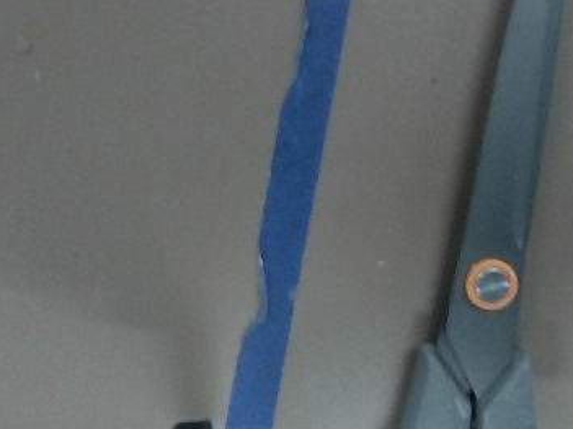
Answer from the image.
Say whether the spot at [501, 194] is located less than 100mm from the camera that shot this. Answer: Nope
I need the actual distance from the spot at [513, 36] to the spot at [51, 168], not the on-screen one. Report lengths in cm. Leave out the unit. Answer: 10
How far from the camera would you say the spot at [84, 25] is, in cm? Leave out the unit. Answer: 15
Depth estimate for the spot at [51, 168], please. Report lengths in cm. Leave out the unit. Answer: 16
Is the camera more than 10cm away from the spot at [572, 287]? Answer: Yep
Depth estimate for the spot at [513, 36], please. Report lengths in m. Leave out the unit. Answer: 0.15
